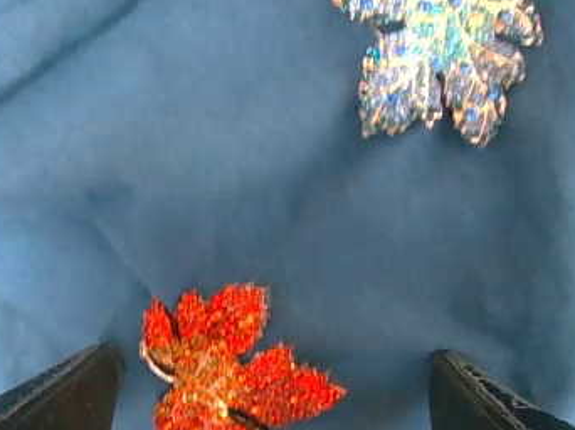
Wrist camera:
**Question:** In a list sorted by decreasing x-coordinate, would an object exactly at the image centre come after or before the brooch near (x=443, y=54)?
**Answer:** after

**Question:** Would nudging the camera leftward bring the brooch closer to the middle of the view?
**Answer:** no

